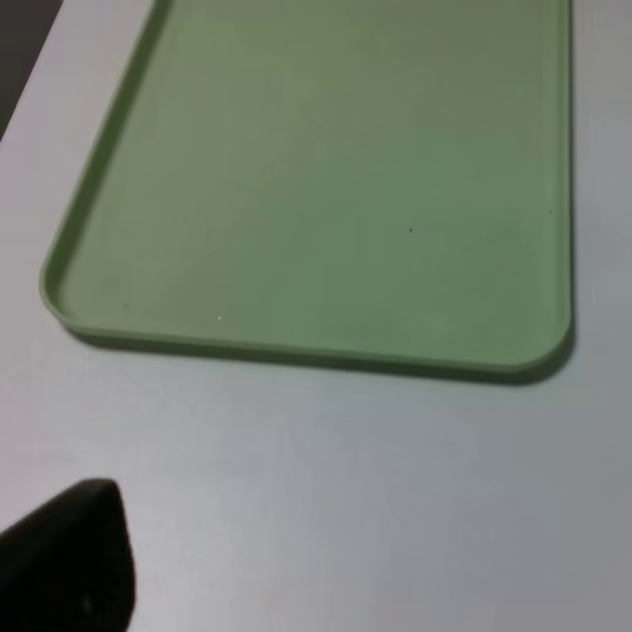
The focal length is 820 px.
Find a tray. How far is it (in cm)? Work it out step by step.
Position in the image: (337, 175)
Edges: (76, 191), (572, 191)
Size in pixels = 572 - 76 = 496 px
Real size ~ 26.3 cm
Distance = focal length * real size / size in pixels = 820 * 26.3 / 496 = 43.5 cm
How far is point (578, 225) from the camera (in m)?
0.44
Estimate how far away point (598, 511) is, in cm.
35.3
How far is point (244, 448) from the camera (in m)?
0.36
